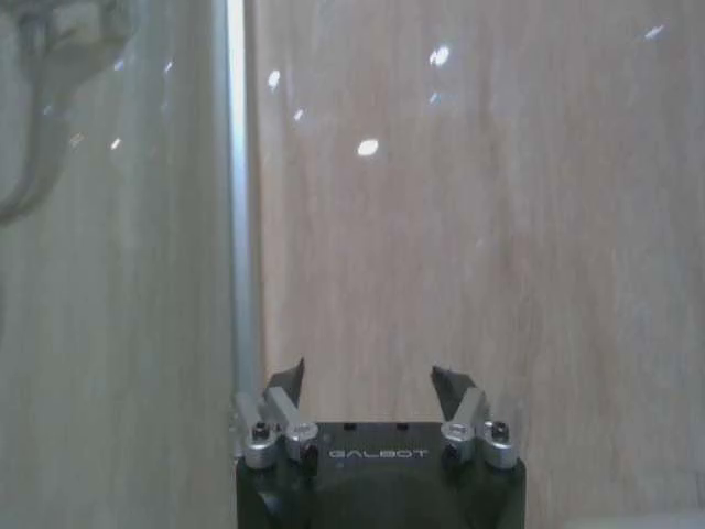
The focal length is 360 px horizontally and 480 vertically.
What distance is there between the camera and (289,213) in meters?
0.502

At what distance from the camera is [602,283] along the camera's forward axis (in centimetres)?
44.9

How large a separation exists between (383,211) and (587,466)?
0.342 m

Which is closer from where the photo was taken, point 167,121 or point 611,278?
point 611,278

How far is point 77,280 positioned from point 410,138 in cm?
50.5

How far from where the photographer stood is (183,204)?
1.561 feet

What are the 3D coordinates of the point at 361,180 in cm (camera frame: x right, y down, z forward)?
(1.2, -9.7, 50.3)

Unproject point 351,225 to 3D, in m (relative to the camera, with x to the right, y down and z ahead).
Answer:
(-0.002, -0.047, 0.493)

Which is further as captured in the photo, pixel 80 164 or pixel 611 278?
pixel 80 164

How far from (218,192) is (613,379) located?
53.7 cm

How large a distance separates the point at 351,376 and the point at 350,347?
0.090 ft

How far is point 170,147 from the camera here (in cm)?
51.1

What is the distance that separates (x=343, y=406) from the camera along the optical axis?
45.0 centimetres

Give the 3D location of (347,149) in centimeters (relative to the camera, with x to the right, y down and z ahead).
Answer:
(-0.9, -13.2, 51.3)

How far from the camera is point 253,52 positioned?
531mm

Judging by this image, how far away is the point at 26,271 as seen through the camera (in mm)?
513

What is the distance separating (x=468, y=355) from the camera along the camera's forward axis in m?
0.450

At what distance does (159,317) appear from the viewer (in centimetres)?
45.8

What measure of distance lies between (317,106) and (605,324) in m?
0.448

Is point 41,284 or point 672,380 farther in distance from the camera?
point 41,284

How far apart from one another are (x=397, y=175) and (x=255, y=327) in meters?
0.249
